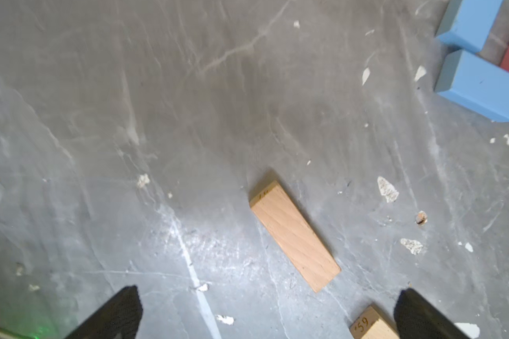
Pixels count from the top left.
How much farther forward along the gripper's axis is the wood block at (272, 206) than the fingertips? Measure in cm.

7.9

